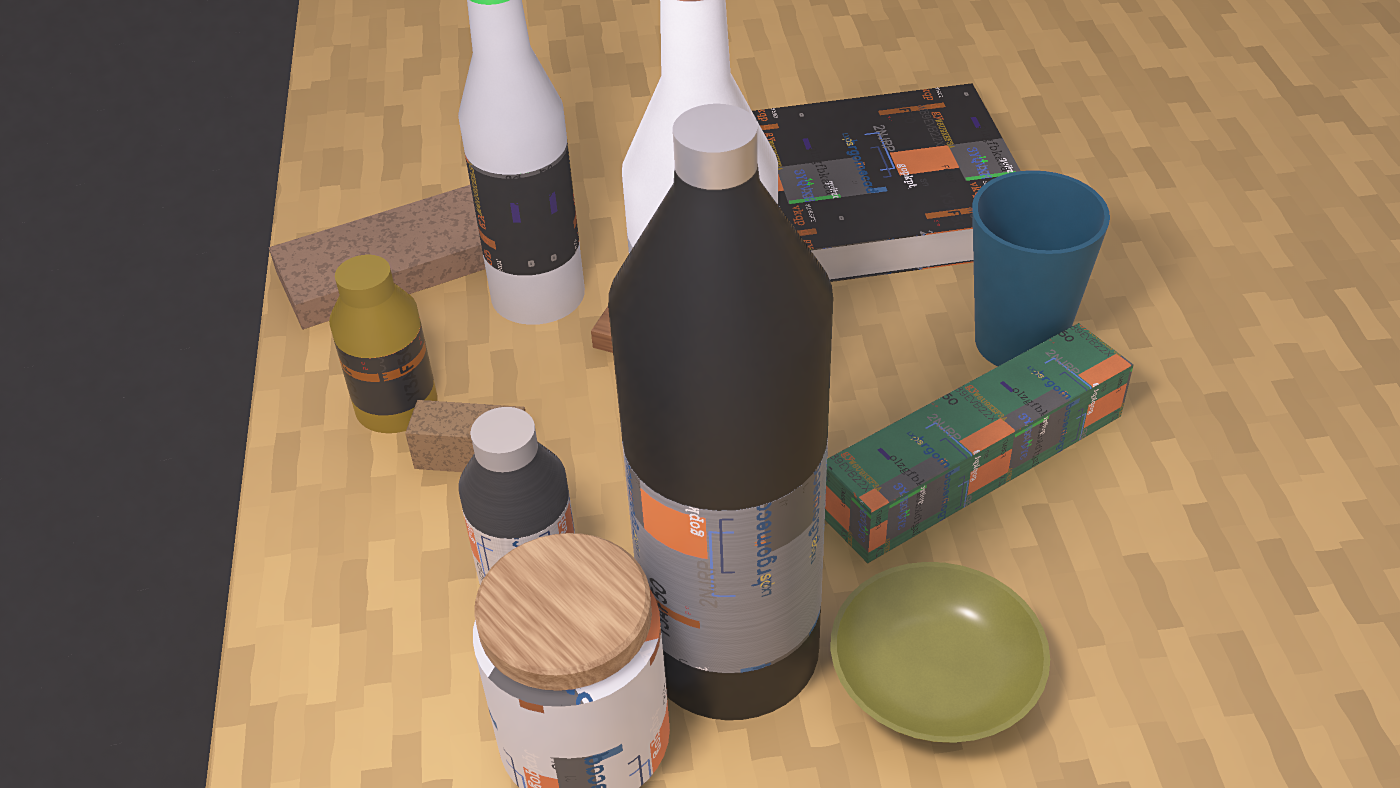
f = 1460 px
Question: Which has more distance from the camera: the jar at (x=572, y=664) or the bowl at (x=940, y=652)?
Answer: The bowl.

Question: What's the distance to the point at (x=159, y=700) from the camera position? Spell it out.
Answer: One hundred fifty centimetres.

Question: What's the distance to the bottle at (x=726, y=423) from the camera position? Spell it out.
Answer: Fifty-six centimetres.

